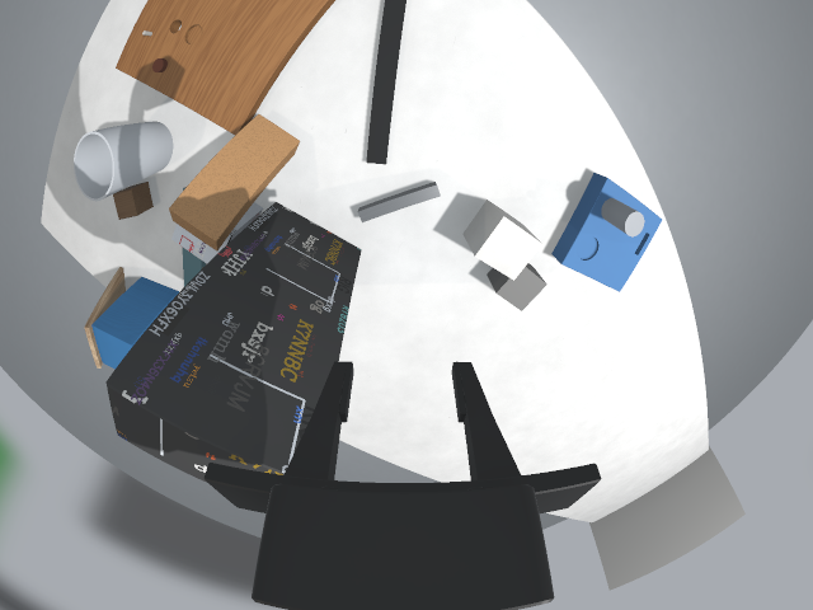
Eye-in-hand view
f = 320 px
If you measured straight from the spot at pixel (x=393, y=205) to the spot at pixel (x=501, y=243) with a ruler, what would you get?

10 cm

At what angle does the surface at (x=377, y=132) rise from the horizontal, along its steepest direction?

0 degrees

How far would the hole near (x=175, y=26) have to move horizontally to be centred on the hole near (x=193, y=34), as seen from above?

3 cm

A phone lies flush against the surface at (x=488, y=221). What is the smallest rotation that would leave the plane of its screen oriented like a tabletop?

90 degrees

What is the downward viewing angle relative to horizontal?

57 degrees

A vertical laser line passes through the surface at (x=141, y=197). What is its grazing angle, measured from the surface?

0 degrees

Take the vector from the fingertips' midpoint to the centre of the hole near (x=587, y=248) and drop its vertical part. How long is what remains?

19 cm

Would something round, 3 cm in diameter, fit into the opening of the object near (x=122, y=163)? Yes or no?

yes

